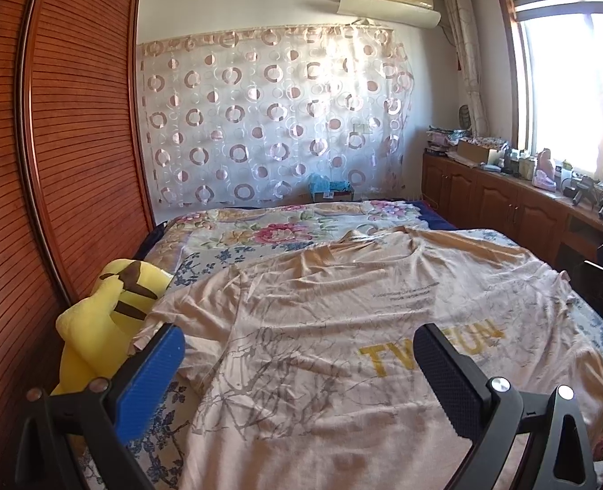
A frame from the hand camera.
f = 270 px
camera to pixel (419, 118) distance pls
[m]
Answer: 2.03m
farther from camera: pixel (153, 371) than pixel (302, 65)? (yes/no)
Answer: no
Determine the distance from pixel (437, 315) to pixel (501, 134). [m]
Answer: 2.12m
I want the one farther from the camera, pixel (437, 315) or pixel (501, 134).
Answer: pixel (501, 134)
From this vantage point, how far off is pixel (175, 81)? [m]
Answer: 1.67m
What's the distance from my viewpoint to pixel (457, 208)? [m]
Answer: 1.83m
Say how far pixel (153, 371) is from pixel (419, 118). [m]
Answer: 2.51m
